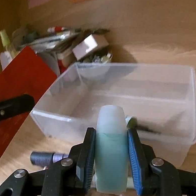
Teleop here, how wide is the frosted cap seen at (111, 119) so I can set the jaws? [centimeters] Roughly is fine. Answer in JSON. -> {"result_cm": 2}
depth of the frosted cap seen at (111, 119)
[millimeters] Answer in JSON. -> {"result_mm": 122}
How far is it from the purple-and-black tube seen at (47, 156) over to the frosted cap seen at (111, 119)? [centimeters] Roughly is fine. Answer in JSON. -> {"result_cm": 16}
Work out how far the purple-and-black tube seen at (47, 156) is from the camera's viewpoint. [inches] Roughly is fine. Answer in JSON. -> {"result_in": 9}
